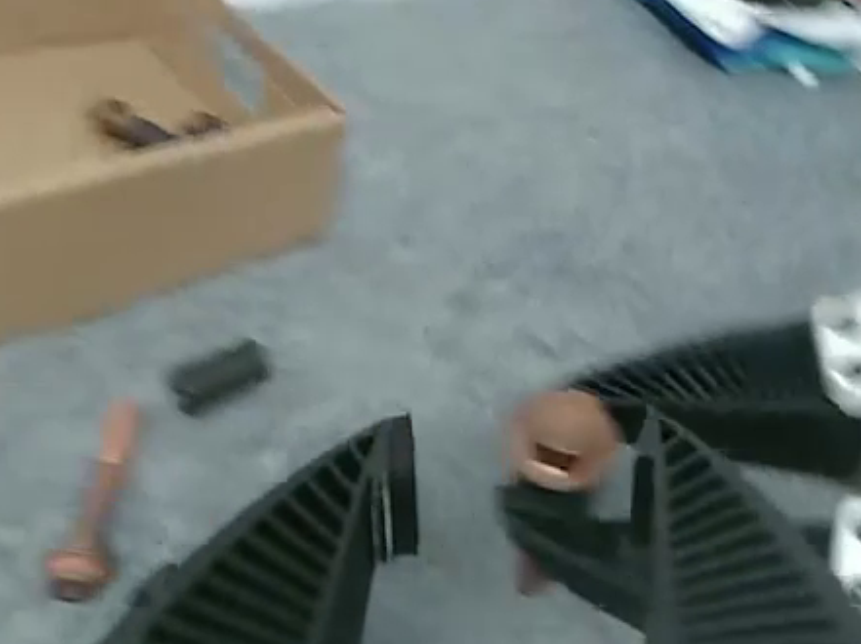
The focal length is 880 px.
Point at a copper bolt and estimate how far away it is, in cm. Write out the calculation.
Location: (81, 566)
Edge pixels: (66, 599), (138, 426)
Size in pixels = √((138 - 66)² + (599 - 426)²) = 187 px
True size ≈ 5.1 cm
Depth = focal length × true size / size in pixels = 880 × 5.1 / 187 = 24.0 cm
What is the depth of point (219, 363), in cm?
27.7
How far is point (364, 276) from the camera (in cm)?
32.8
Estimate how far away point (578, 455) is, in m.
0.166
